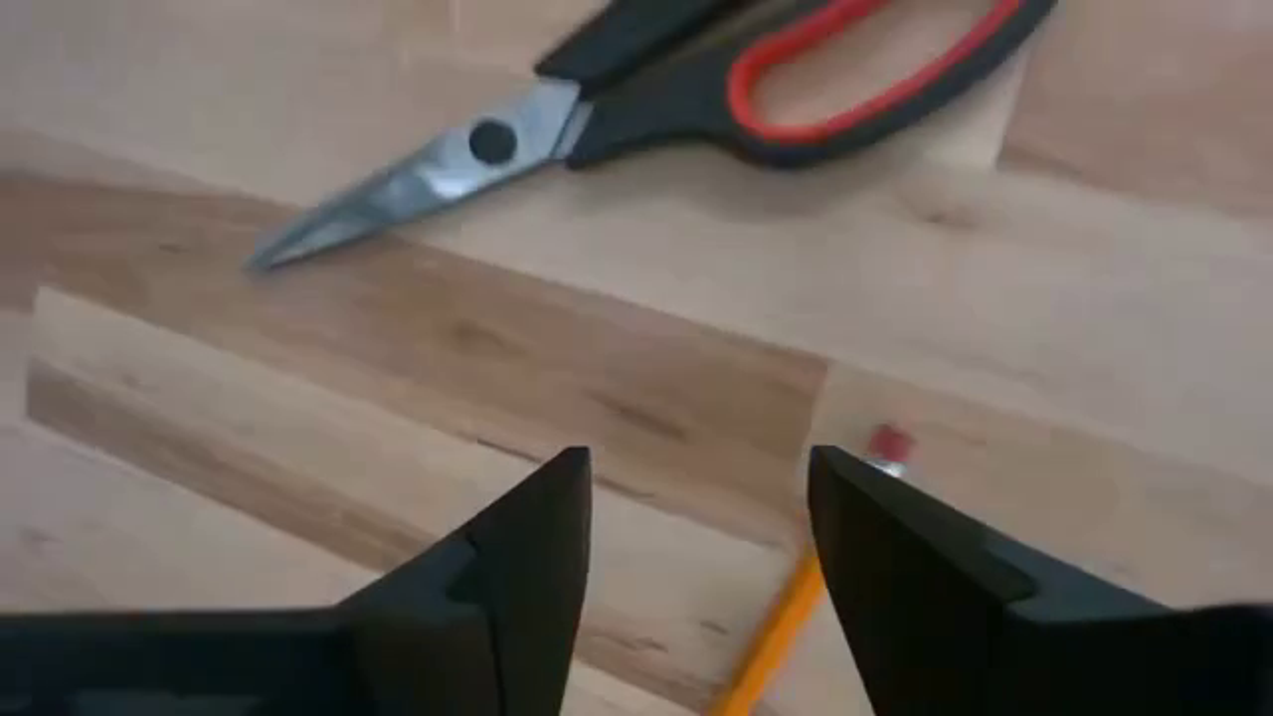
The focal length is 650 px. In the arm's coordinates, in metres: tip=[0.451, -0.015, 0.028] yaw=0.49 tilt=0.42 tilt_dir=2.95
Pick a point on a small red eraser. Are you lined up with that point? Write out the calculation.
Small red eraser: at (890, 446)
Where the gripper would land: (746, 433)
Offset right in the picture ≈ 0.029 m
Offset up in the picture ≈ -0.001 m
Picture right, in the arm's axes = (cos(yaw), sin(yaw)) = (cos(0.49), sin(0.49)) = (0.882, 0.471)
Picture up, in the arm's axes = (-sin(yaw), cos(yaw)) = (-0.471, 0.882)
Move = offset right × picture right + offset up × picture up = 0.029 × (0.882, 0.471) + (-0.001) × (-0.471, 0.882) = (0.026, 0.013) m
Target = tip + move = (0.451, -0.015) + (0.026, 0.013) = (0.477, -0.002) m
Length of the move = √(0.026² + 0.013²) = 0.029 m
Lined up (within 0.02 m)? 0.029 ≥ 0.02, so no
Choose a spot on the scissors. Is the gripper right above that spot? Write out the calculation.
Scissors: at (611, 102)
Where the gripper would land: (746, 433)
Offset right in the picture ≈ -0.028 m
Offset up in the picture ≈ 0.069 m
Picture right, in the arm's axes = (cos(yaw), sin(yaw)) = (cos(0.49), sin(0.49)) = (0.882, 0.471)
Picture up, in the arm's axes = (-sin(yaw), cos(yaw)) = (-0.471, 0.882)
Move = offset right × picture right + offset up × picture up = -0.028 × (0.882, 0.471) + 0.069 × (-0.471, 0.882) = (-0.057, 0.048) m
Target = tip + move = (0.451, -0.015) + (-0.057, 0.048) = (0.394, 0.033) m
Length of the move = √((-0.057)² + 0.048²) = 0.075 m
Lined up (within 0.02 m)? 0.075 ≥ 0.02, so no
